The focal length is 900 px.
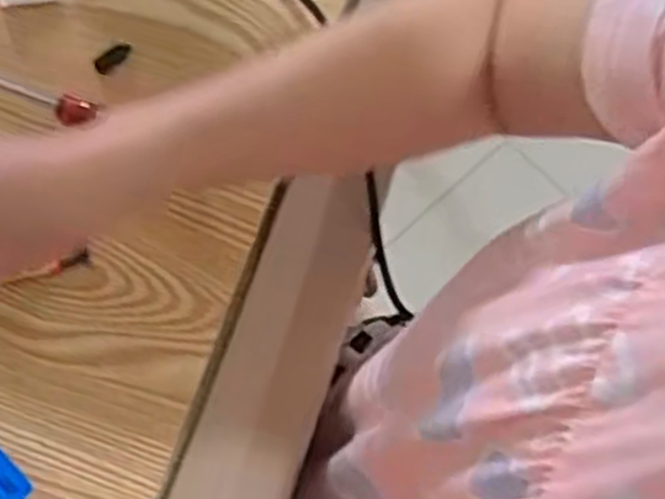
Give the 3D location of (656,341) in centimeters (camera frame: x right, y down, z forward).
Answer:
(10.0, 2.9, 30.3)

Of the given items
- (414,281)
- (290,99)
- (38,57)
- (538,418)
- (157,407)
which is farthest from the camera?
(414,281)

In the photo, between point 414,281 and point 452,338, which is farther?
point 414,281

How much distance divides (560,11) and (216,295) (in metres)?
0.221

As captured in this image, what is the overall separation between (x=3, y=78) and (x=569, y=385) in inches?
14.41

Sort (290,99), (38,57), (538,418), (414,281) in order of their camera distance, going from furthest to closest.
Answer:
(414,281)
(38,57)
(290,99)
(538,418)

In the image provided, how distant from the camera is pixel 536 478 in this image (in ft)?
1.079

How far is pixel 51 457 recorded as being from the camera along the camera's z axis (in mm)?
455

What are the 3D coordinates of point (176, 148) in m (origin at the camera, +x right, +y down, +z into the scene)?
(-0.069, -0.045, 0.394)

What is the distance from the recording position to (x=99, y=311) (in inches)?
19.04

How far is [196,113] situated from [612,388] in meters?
0.202

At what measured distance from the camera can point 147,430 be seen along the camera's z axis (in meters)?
0.468

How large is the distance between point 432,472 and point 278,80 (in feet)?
0.617

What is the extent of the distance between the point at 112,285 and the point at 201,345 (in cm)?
6.0

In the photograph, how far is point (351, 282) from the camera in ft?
2.095

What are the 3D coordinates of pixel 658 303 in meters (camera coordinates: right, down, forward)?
(0.103, 0.018, 0.311)

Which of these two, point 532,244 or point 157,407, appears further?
point 157,407

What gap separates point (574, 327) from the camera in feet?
1.098

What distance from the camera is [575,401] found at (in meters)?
0.324

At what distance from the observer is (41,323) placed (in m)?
0.475

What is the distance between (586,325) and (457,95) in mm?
152

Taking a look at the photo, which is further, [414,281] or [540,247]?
[414,281]

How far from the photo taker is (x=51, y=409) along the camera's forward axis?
0.462 m
